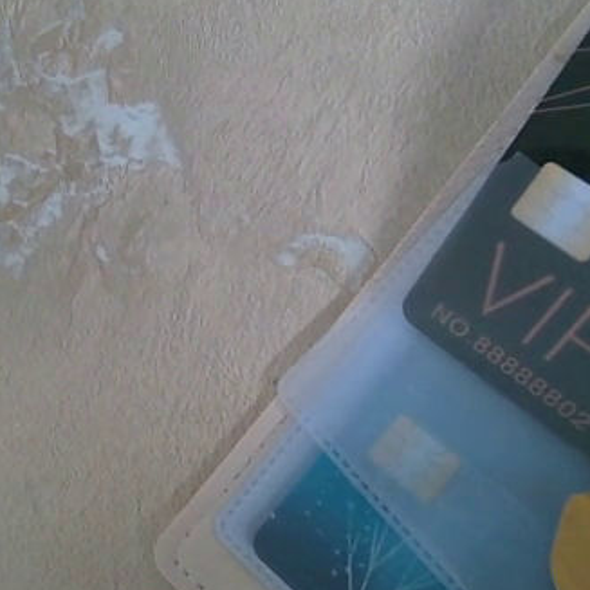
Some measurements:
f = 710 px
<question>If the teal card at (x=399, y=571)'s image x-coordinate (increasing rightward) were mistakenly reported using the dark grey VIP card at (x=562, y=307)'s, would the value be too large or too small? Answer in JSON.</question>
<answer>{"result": "too large"}</answer>
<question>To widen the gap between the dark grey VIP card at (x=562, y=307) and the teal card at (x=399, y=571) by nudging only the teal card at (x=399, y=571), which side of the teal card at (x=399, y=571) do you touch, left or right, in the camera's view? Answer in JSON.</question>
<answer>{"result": "right"}</answer>
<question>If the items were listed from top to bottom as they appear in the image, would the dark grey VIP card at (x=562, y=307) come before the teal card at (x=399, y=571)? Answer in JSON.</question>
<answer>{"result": "yes"}</answer>
